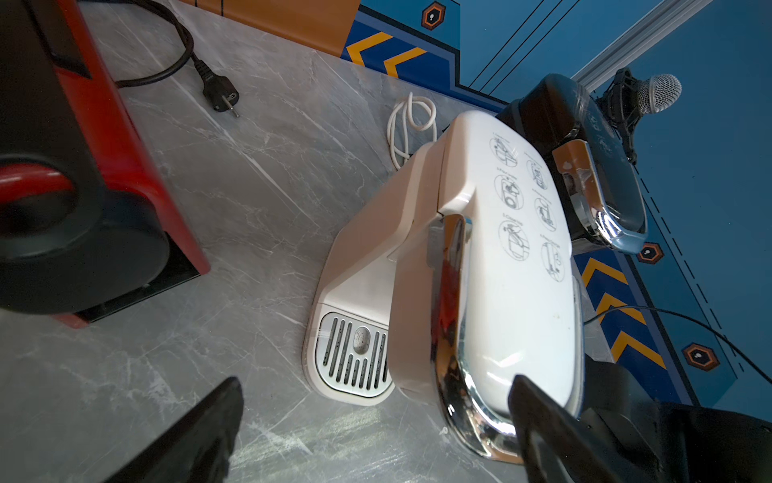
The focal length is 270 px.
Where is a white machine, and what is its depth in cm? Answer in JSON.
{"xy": [446, 300], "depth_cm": 12.7}
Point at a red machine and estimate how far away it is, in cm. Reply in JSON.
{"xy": [97, 247], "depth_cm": 11.5}
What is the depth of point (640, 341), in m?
0.596
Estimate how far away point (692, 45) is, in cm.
53.4
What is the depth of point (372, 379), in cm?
30.6
